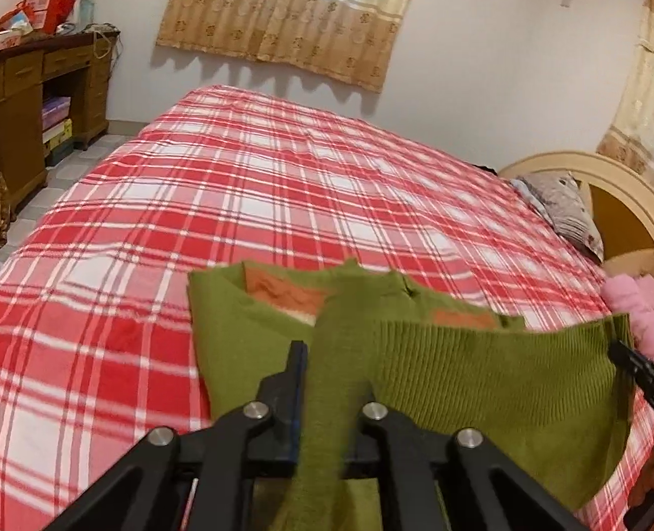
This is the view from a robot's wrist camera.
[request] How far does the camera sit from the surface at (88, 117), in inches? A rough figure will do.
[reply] 50
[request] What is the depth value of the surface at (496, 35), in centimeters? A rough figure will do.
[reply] 157
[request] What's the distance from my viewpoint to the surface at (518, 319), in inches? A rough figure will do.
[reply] 15
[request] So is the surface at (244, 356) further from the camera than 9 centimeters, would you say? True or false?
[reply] True
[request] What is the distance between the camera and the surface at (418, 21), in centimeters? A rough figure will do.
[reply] 152
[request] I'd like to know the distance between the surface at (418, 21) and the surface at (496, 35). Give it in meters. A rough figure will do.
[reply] 0.67
